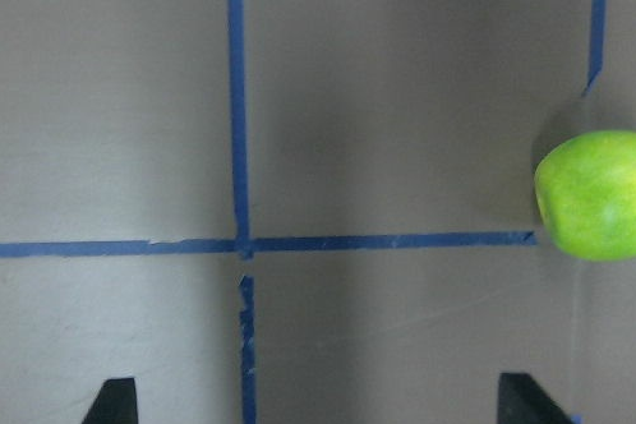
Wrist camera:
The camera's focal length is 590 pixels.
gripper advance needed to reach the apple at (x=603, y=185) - 0.216 meters.
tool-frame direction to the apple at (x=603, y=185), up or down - Up.
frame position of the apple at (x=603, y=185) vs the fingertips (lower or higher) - Higher.
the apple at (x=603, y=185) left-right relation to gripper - Right.
